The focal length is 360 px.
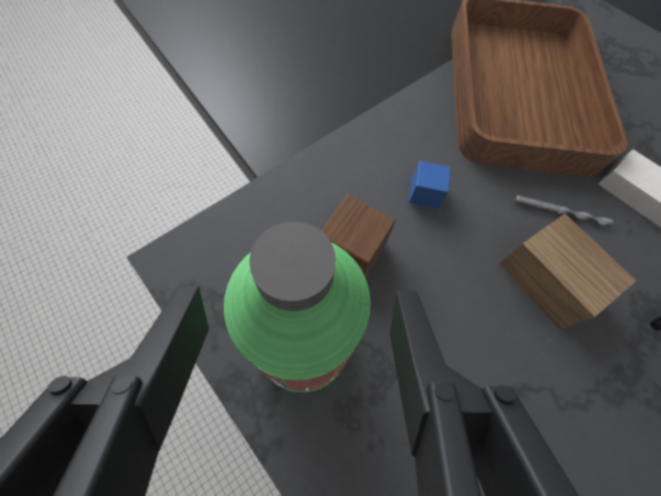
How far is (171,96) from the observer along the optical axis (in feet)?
4.50

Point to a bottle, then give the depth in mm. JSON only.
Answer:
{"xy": [296, 286], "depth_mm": 120}

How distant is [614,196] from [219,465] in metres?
0.95

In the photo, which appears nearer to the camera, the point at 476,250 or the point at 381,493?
the point at 381,493

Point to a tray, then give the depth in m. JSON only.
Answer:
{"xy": [532, 89], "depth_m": 0.388}

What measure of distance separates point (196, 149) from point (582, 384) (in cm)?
128.8

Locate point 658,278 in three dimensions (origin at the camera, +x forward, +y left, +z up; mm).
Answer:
(300, -277, -26)

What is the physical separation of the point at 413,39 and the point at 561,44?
0.18 metres

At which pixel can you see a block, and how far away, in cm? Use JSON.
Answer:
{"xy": [359, 231], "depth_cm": 25.8}

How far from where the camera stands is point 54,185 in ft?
3.87

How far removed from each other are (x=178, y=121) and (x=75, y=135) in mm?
356

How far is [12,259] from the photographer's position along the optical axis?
106.3 cm

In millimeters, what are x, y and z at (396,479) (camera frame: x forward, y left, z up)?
(230, -42, -149)

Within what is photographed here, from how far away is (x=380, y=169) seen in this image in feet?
1.10

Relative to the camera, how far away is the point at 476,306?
0.28m

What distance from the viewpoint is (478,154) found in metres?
0.33

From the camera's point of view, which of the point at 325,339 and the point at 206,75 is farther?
the point at 206,75

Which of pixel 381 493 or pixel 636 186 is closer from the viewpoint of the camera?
pixel 381 493

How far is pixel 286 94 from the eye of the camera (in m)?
0.37

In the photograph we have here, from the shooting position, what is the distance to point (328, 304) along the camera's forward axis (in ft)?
0.46
